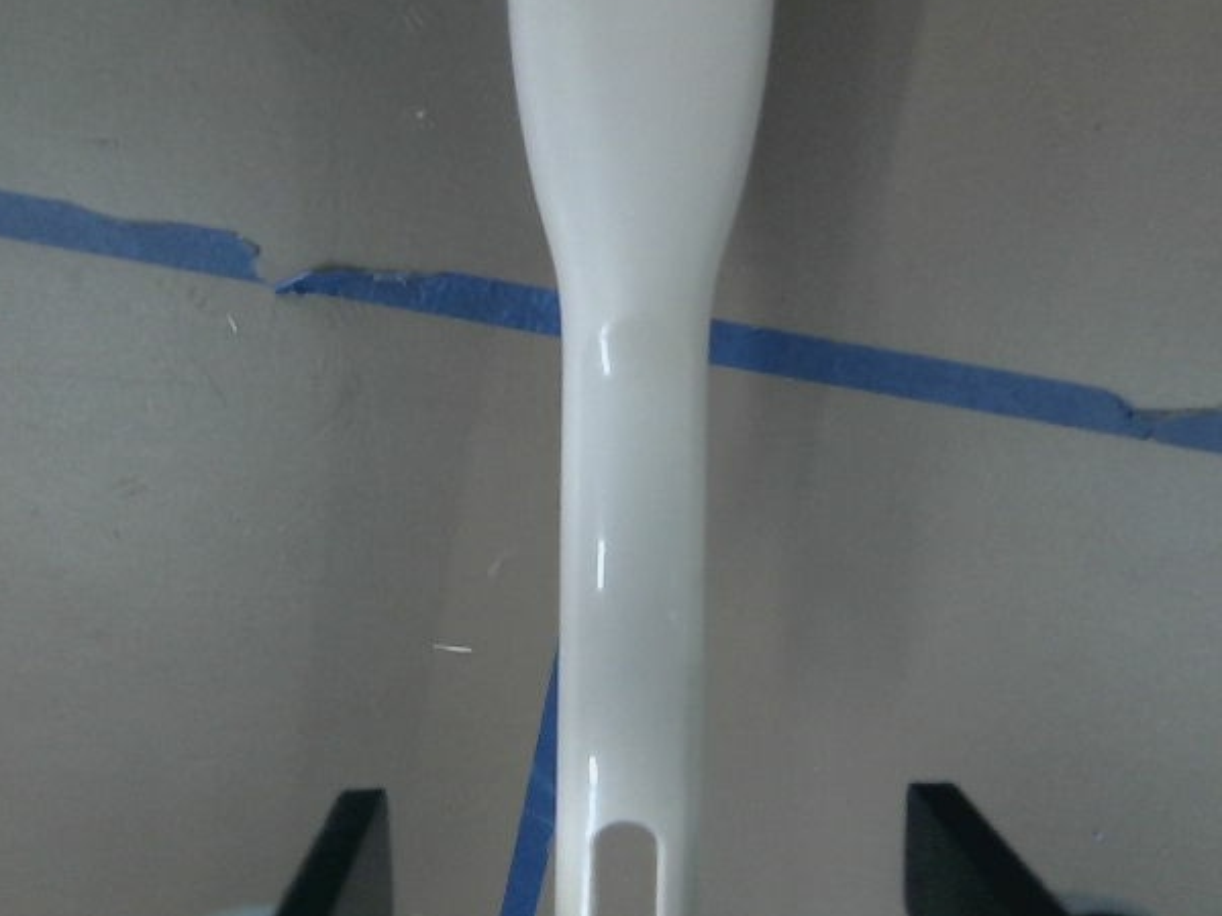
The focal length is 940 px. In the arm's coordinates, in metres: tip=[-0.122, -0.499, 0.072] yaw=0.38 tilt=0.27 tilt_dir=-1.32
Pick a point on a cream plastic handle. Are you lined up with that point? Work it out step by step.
Cream plastic handle: pixel (639, 76)
Spot straight below the gripper: (645, 821)
Offset right in the image ≈ -0.001 m
Offset up in the image ≈ 0.118 m
Image right, in the arm's axes = (cos(yaw), sin(yaw)) = (cos(0.38), sin(0.38)) = (0.929, 0.371)
Image up, in the arm's axes = (-sin(yaw), cos(yaw)) = (-0.371, 0.929)
Move = offset right × image right + offset up × image up = -0.001 × (0.929, 0.371) + 0.118 × (-0.371, 0.929) = (-0.045, 0.109) m
New position = tip + move = (-0.122, -0.499) + (-0.045, 0.109) = (-0.167, -0.390) m
Distance to move = √((-0.045)² + 0.109²) = 0.118 m
Lined up (within 0.02 m)? 0.118 ≥ 0.02, so no
